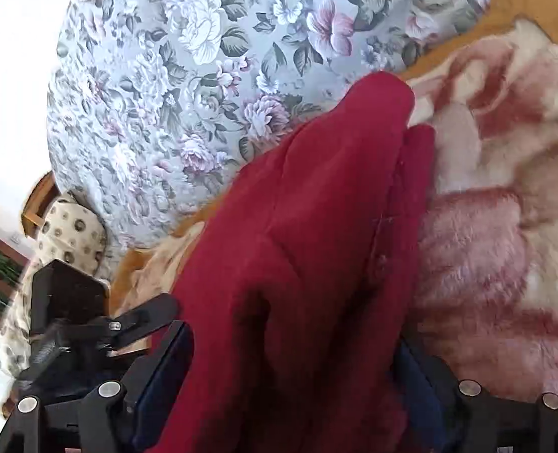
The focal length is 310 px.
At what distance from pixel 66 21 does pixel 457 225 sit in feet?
2.447

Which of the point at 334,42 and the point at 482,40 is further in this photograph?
the point at 334,42

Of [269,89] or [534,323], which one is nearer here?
[534,323]

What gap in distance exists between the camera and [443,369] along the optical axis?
0.078m

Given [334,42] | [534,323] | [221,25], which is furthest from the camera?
[221,25]

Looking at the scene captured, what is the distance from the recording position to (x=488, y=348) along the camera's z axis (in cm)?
8.3

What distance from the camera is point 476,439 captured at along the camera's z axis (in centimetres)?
4.9

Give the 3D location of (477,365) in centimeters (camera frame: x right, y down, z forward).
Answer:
(6.8, 4.6, 8.2)

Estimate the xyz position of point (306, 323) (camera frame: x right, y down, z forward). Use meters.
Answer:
(0.009, 0.031, 0.096)

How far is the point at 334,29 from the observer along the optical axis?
293 millimetres

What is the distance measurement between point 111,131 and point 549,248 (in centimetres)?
74.2

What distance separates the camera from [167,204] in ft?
2.030

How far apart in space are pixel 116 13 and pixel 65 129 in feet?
1.331

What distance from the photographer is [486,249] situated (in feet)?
0.348

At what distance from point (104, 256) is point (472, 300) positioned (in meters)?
0.919

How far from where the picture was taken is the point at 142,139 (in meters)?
0.565

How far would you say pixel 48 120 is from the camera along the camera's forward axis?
0.667 meters

